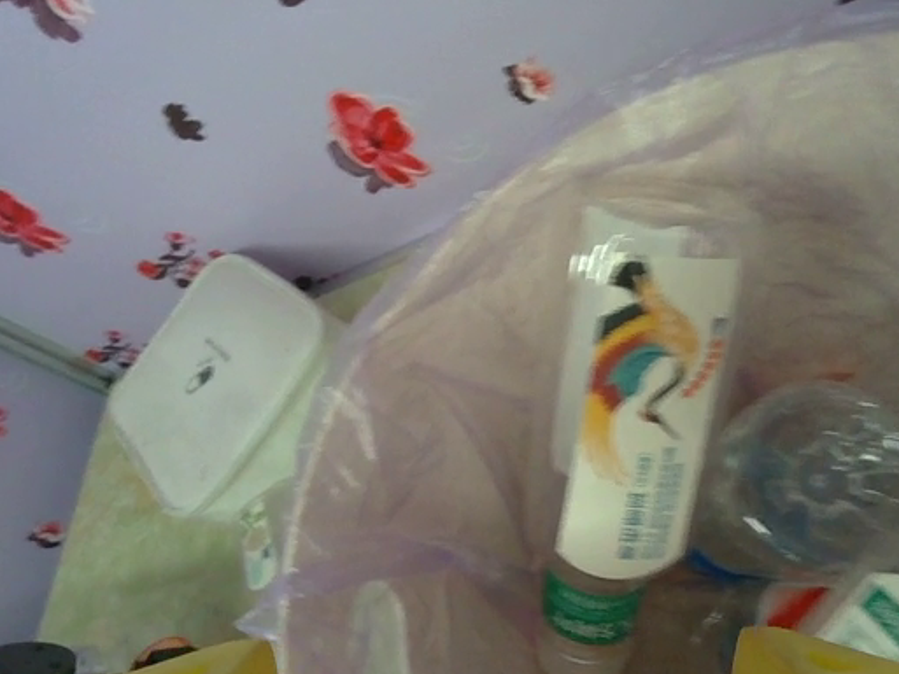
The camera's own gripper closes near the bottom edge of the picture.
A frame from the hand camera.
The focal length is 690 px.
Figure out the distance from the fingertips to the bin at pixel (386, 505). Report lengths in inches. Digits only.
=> 5.8
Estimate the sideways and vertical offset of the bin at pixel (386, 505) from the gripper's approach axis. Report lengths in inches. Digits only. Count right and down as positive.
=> (-1.5, 2.3)
